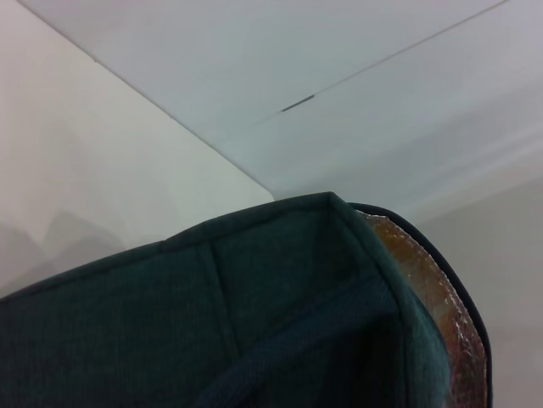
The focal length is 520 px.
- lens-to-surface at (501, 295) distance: 129.2 centimetres
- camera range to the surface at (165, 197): 46.4 centimetres
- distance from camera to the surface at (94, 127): 39.2 centimetres
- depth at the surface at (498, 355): 127.8 centimetres
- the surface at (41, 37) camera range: 37.1 centimetres
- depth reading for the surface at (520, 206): 130.8 centimetres
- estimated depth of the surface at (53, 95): 35.6 centimetres
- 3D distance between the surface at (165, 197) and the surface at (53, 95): 13.9 centimetres
